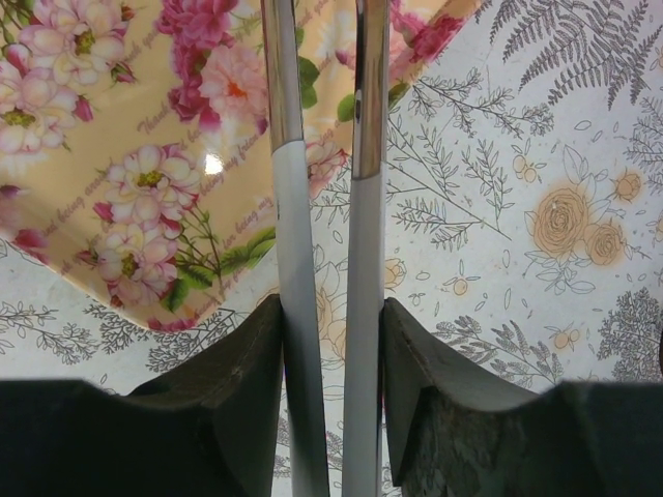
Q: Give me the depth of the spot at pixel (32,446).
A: ~3.2 cm.
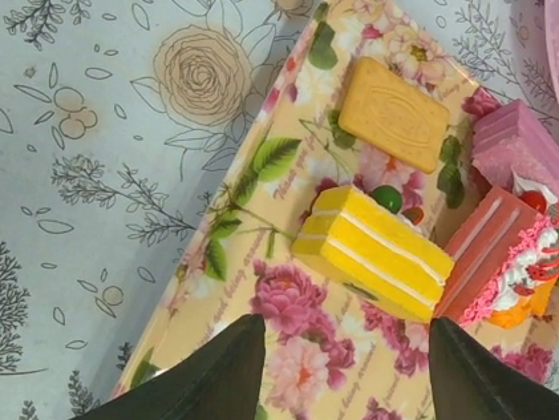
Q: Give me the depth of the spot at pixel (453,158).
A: ~28.6 cm.
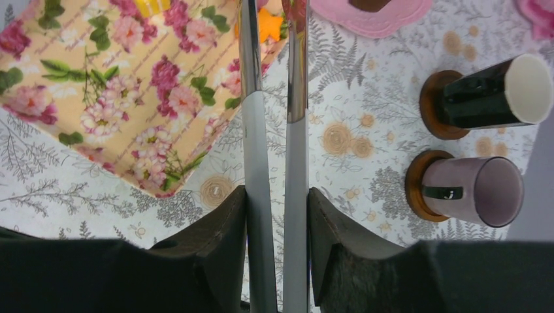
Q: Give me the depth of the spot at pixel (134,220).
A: ~30.4 cm.
